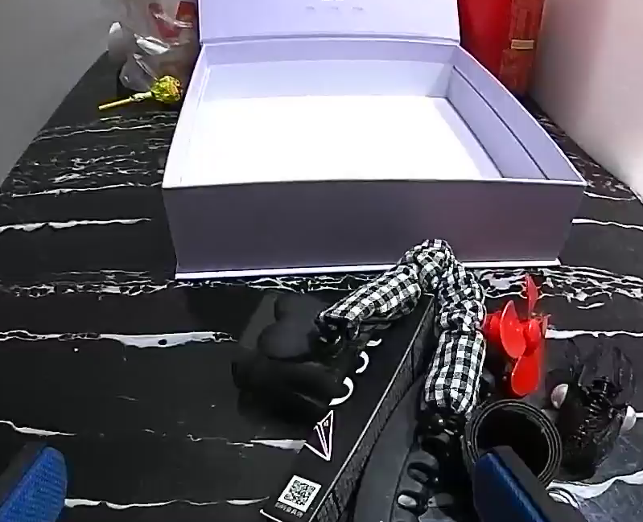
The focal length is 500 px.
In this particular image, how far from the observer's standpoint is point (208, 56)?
1.264ft

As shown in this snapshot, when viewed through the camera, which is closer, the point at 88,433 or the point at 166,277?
the point at 88,433

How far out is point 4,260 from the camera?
26.7cm

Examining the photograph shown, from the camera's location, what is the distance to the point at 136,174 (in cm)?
33.5

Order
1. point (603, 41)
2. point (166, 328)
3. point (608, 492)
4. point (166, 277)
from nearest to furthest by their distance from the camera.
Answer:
point (608, 492), point (166, 328), point (166, 277), point (603, 41)

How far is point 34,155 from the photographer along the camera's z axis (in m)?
0.363

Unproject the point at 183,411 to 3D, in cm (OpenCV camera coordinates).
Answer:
(-5.9, 6.5, 20.0)

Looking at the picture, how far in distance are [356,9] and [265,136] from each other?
14.3 cm

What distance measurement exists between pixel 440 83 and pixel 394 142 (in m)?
0.109

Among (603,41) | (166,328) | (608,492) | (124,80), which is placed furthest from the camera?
(124,80)

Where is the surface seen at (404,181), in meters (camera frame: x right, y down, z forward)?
(0.040, -0.038, 0.231)

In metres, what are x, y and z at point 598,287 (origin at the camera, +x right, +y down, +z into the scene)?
(0.169, 0.013, 0.267)

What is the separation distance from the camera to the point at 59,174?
13.35 inches

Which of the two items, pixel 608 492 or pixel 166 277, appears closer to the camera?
pixel 608 492

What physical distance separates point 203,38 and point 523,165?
27.1 centimetres

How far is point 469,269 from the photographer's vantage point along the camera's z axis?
0.272 metres

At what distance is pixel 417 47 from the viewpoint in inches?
15.70

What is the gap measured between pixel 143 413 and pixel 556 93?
438mm

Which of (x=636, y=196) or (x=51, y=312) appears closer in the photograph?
(x=51, y=312)

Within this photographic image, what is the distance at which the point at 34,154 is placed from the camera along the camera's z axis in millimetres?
363

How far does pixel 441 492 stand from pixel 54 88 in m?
0.700

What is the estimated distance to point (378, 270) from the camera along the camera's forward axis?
0.267 m

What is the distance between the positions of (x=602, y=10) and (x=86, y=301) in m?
0.435
